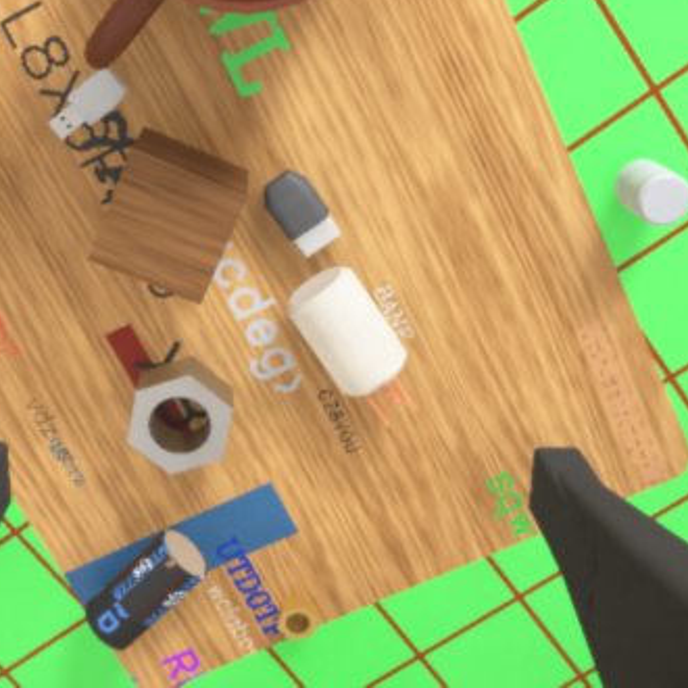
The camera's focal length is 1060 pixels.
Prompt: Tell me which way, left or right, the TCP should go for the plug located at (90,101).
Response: left

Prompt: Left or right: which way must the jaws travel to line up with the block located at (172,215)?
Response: left

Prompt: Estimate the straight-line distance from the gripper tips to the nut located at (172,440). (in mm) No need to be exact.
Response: 272 millimetres

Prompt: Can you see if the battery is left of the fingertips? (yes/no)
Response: yes

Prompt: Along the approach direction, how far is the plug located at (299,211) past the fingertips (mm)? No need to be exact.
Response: 242 millimetres

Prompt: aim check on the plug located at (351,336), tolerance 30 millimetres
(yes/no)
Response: no

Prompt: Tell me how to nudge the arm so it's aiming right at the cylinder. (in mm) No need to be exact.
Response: right: 136 millimetres, up: 1 millimetre

